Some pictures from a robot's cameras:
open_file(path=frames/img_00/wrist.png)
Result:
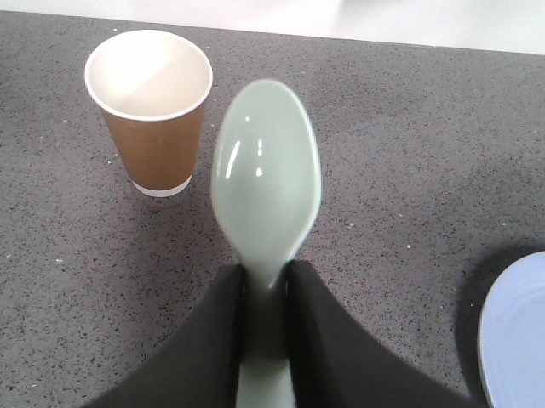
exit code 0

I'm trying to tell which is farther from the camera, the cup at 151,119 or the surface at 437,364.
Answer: The surface at 437,364 is deeper.
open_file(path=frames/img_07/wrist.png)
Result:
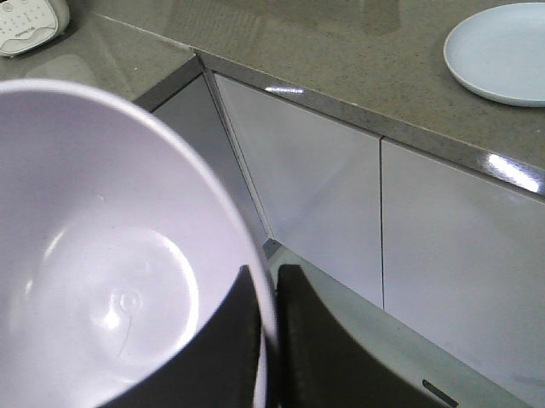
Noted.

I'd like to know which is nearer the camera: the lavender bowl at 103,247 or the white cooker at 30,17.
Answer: The lavender bowl, by the look of it.
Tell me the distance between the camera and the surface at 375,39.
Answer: Roughly 72.1cm.
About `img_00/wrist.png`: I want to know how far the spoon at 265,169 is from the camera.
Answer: About 12.4cm from the camera.
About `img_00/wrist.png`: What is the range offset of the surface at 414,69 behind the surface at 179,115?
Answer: Around 25.5cm deeper.
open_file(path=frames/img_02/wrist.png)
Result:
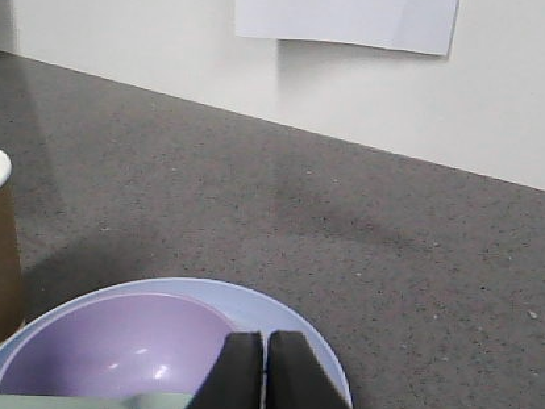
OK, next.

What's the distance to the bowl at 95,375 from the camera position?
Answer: About 41.0cm from the camera.
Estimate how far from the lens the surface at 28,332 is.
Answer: It's 42.3cm away.
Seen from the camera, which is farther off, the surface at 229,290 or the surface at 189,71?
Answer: Farther: the surface at 189,71
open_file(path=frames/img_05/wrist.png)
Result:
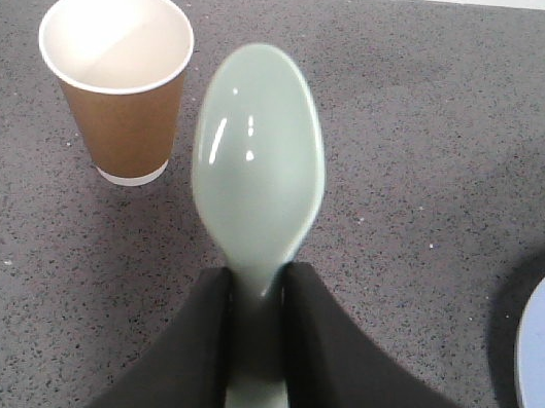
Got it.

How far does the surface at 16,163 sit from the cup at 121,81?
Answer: About 11.0cm.
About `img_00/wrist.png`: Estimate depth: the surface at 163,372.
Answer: I'd estimate 6.8cm.
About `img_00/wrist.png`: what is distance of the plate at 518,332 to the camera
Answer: Looks like 36.5cm.
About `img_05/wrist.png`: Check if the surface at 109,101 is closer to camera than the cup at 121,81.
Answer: Yes
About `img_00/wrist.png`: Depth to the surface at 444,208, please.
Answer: Close to 43.7cm.
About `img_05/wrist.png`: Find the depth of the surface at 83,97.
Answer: 28.3cm from the camera.
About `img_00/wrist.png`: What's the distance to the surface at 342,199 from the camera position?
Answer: The surface at 342,199 sits about 42.6cm away.
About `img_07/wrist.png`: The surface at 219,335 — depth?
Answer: Depth: 8.0cm.
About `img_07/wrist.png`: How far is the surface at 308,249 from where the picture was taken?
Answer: 122.8cm.
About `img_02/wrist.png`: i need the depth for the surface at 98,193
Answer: 63.2cm or so.
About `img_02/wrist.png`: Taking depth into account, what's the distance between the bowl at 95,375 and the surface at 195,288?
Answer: Around 9.3cm, point to point.
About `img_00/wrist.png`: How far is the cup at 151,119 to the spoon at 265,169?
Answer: They're about 17.9cm apart.
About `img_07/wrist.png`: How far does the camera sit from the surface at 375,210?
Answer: 81.5cm, roughly.
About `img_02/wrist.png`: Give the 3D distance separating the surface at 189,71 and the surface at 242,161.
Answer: The distance is about 18.5cm.
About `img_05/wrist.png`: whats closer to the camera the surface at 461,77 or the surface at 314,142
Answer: The surface at 314,142 is nearer the lens.
